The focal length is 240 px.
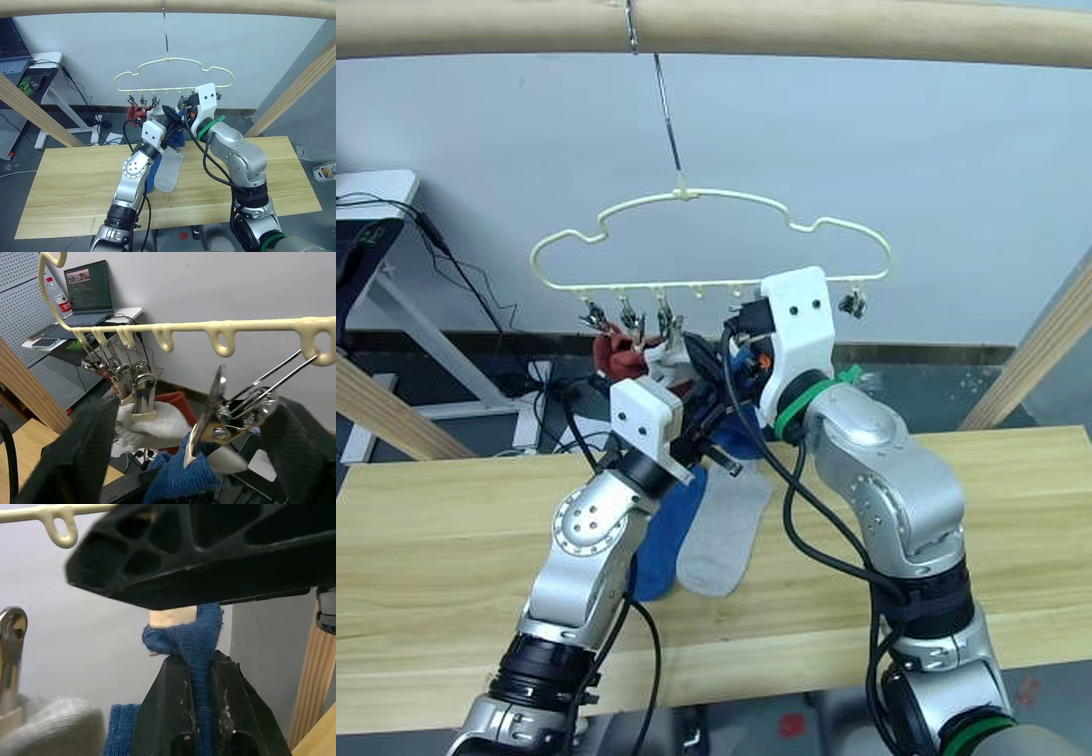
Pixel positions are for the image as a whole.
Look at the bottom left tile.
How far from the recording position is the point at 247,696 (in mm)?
67

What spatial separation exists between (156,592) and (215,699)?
35mm

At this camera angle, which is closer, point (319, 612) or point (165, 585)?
point (165, 585)

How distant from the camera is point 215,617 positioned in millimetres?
94

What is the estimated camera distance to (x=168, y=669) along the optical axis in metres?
0.08

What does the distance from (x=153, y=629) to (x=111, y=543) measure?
48 millimetres

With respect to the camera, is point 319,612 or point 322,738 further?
point 322,738

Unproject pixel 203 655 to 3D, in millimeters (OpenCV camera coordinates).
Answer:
(12, 9, 81)

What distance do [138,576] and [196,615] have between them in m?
0.04

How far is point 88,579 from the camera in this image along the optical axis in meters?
0.07

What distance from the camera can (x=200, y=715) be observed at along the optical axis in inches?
2.86

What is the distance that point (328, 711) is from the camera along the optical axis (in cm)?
36.7

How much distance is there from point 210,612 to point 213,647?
17 millimetres

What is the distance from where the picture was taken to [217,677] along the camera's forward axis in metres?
0.07

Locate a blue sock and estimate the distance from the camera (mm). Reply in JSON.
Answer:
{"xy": [197, 635], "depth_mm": 83}

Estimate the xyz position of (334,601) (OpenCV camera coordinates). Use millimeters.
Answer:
(71, -12, 101)

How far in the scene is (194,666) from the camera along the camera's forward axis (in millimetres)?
79

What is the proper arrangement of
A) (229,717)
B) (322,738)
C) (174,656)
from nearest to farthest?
(229,717), (174,656), (322,738)
